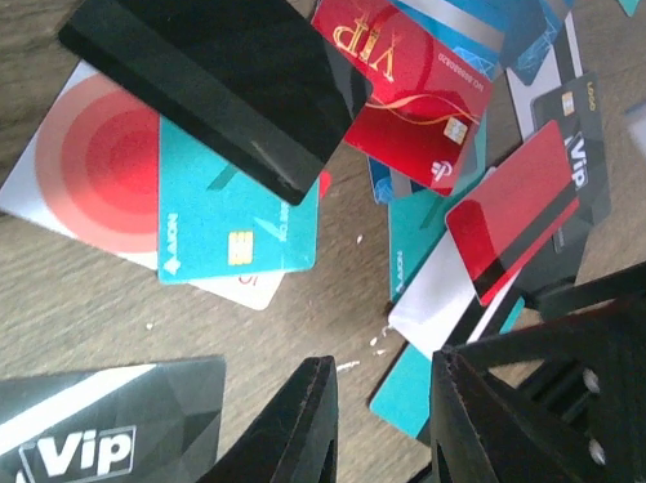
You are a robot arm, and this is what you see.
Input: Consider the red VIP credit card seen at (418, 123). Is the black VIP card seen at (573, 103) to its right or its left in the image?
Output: right
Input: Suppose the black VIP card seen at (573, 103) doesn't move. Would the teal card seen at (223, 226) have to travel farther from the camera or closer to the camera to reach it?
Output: farther
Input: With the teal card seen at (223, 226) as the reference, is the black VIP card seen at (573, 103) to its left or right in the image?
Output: right
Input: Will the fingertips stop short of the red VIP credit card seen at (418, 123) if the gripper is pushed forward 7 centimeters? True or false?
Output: true
